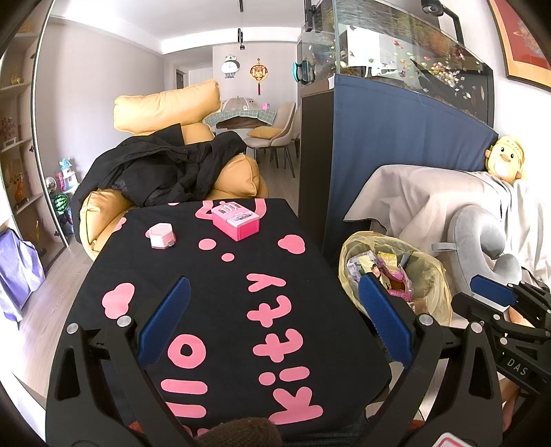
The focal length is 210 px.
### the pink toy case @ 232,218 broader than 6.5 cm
Yes.

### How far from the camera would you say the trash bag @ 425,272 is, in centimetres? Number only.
37.4

